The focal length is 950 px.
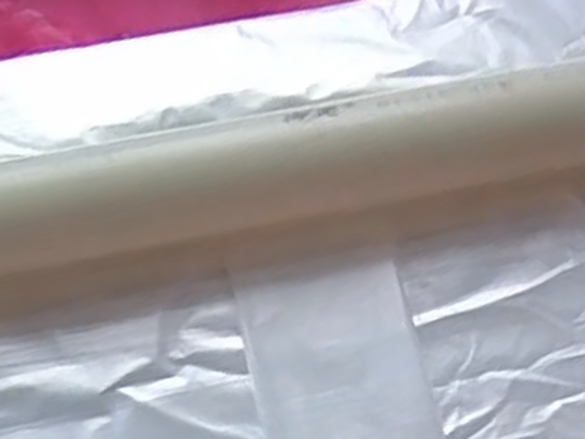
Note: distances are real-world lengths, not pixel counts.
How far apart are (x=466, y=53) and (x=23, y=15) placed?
183 mm

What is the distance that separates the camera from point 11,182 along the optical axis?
13.11 inches

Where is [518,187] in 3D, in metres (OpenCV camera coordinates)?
(0.086, -0.012, 0.361)

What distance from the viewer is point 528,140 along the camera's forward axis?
35.4 cm

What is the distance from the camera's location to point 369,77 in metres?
0.39

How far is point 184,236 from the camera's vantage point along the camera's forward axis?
348 millimetres

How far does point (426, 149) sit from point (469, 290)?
0.06 meters

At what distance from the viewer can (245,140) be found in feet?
1.12

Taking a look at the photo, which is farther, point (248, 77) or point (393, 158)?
point (248, 77)

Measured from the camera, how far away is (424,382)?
337 millimetres

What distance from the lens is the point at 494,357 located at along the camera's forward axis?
343 mm

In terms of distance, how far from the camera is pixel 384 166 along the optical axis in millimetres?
348

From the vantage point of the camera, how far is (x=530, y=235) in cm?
36.2

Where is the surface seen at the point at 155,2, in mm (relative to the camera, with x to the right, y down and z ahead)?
(-57, -90, 410)

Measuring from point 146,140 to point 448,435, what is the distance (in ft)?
0.49

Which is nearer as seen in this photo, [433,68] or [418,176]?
[418,176]

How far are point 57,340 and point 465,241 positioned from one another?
0.510 ft

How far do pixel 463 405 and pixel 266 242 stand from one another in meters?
0.09

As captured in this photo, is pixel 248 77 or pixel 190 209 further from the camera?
pixel 248 77

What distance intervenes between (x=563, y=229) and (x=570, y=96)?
0.163 feet

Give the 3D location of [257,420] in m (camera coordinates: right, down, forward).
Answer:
(-0.012, 0.071, 0.331)
